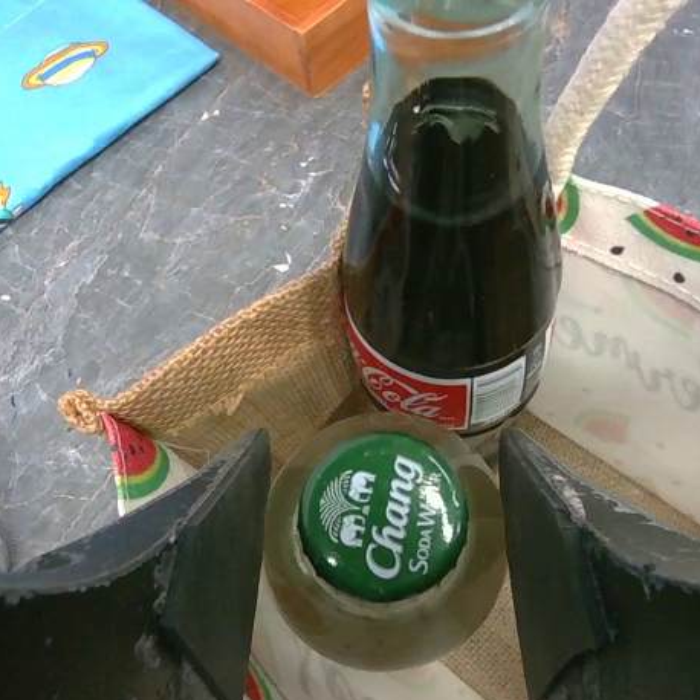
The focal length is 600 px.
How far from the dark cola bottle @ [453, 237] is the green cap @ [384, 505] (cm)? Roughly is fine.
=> It's about 6 cm.
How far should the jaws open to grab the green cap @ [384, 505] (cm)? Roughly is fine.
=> Somewhere near 4 cm.
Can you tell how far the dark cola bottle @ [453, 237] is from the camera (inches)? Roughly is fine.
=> Somewhere near 5 in.
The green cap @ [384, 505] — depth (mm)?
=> 126 mm or so.
